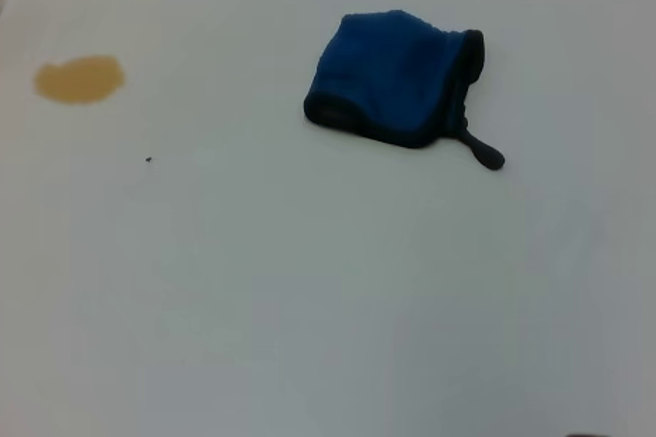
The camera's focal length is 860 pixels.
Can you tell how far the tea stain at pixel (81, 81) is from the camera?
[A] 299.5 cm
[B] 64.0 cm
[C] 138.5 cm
[B] 64.0 cm
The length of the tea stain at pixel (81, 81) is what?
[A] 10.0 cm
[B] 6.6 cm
[B] 6.6 cm
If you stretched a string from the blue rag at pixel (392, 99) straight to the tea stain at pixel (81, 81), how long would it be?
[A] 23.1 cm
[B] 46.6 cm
[A] 23.1 cm
